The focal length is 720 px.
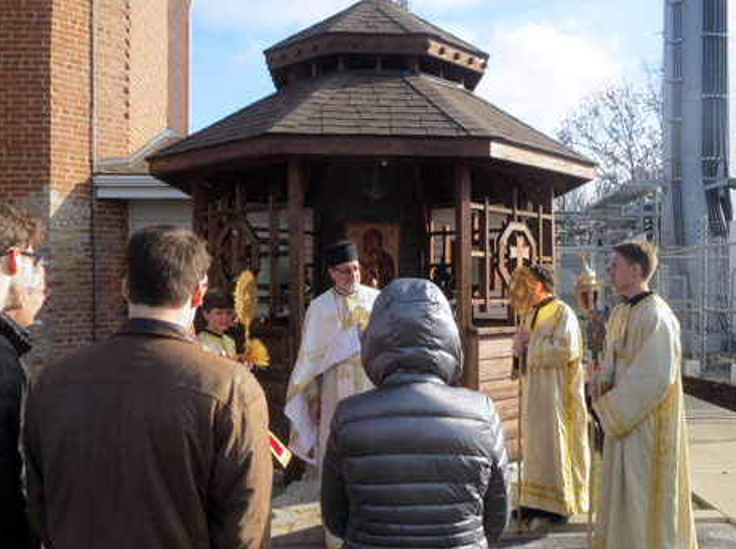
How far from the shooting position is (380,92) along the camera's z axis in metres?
7.28

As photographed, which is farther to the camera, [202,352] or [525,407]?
[525,407]

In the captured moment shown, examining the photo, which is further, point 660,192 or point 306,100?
point 660,192

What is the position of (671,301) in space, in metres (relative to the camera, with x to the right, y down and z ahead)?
(6.22, 0.56, 14.53)

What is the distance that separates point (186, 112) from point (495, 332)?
10.6 metres

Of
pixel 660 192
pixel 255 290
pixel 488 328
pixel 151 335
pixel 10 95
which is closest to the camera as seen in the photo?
pixel 151 335

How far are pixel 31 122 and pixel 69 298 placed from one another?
7.76 ft

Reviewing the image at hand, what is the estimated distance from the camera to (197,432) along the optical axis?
6.15 ft

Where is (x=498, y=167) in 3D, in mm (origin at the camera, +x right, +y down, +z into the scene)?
(1316, -1078, 7233)

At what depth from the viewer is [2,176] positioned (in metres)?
9.68

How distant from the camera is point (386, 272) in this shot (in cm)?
845

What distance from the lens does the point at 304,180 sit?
6.94 metres

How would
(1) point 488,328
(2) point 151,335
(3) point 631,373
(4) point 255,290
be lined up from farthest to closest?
(1) point 488,328 > (4) point 255,290 > (3) point 631,373 > (2) point 151,335

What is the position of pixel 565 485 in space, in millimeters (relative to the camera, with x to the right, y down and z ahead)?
(1530, 1635, 5471)

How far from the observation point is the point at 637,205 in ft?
74.3

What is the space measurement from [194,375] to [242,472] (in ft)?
0.96

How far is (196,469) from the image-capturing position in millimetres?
1902

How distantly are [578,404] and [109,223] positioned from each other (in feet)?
23.3

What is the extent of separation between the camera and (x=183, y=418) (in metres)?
1.86

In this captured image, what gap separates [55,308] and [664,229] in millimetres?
15818

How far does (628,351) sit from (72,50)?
28.6 feet

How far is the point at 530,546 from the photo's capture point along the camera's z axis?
5111 millimetres

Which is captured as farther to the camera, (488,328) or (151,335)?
(488,328)
